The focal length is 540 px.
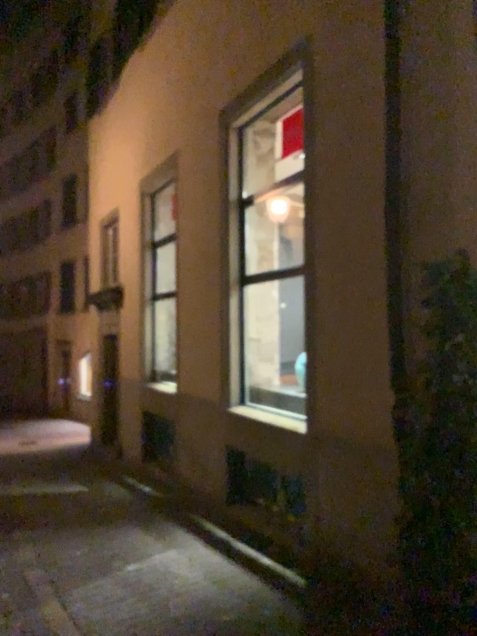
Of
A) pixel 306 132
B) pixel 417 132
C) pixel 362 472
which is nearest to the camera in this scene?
pixel 417 132

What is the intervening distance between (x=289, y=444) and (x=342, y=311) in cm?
141

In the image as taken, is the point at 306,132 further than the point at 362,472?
Yes

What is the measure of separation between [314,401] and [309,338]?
516 millimetres

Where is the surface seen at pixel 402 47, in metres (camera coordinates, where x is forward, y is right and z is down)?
(3.61, 1.09, -1.80)

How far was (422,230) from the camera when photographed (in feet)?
11.3

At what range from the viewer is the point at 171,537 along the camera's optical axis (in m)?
5.00

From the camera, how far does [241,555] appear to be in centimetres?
453

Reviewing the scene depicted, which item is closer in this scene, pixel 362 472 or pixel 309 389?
pixel 362 472

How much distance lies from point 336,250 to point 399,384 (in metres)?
1.21

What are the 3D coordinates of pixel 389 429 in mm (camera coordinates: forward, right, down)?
(3649, 1010, 743)

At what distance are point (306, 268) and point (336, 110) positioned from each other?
1.26 metres

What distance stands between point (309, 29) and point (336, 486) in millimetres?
3655

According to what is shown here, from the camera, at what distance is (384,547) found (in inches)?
148

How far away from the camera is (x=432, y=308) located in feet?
9.45

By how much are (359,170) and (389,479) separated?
7.21ft

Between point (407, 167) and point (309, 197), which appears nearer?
point (407, 167)

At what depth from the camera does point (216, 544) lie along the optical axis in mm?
4777

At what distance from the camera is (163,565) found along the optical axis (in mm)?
4406

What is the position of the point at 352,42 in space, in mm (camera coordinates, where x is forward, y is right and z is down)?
(4024, 843, -2048)

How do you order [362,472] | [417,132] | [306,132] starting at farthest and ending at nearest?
[306,132], [362,472], [417,132]

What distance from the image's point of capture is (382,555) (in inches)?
148

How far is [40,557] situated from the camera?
4627 millimetres
